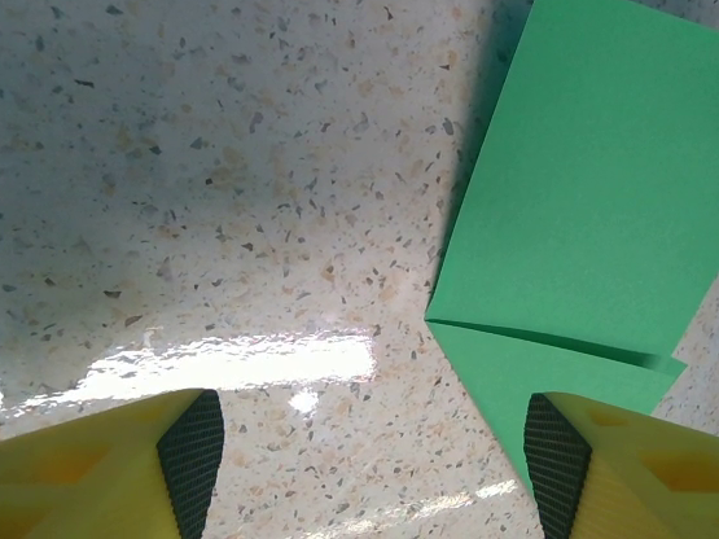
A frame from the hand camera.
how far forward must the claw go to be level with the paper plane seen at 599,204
Approximately 7.0 cm.

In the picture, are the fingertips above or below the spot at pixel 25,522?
Above.

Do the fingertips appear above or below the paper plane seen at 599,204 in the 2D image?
Below.

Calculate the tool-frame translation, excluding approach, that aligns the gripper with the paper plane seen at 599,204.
6.6 cm to the right; 1.2 cm up.

